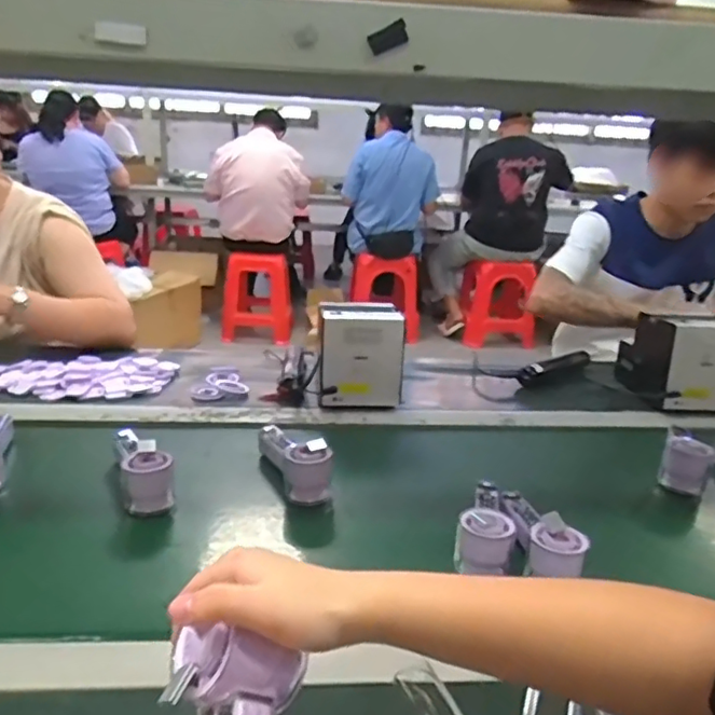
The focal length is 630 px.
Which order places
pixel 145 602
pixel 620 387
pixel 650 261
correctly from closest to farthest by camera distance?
1. pixel 145 602
2. pixel 620 387
3. pixel 650 261

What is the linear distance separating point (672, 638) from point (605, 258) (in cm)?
123.8

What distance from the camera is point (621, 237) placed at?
1426 mm

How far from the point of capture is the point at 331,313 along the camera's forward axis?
0.963m

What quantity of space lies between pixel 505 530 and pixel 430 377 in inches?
21.24

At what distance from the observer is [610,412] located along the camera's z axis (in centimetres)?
104.3

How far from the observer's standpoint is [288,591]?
350 millimetres

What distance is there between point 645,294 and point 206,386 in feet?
3.419

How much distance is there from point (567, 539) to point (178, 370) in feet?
2.384

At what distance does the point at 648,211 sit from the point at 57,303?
123.8 centimetres

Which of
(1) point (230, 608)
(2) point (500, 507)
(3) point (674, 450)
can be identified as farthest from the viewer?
(3) point (674, 450)

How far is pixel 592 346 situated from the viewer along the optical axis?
1.533 meters

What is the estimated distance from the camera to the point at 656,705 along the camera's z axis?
33.9 centimetres

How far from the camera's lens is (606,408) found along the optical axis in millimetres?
1059

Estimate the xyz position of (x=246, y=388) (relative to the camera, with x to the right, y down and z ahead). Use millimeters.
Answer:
(-183, 52, 1039)

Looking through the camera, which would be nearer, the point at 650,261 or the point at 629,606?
the point at 629,606

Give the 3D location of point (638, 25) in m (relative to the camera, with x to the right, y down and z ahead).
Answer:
(0.177, -0.209, 0.398)

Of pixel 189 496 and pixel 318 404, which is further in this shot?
pixel 318 404

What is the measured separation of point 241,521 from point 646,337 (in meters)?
0.790

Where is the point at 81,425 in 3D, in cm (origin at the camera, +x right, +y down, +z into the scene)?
(-38.4, 9.5, 87.7)

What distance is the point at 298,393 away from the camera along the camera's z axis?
1.004 metres

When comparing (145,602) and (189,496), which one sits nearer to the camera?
(145,602)

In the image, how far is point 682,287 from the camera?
4.849ft
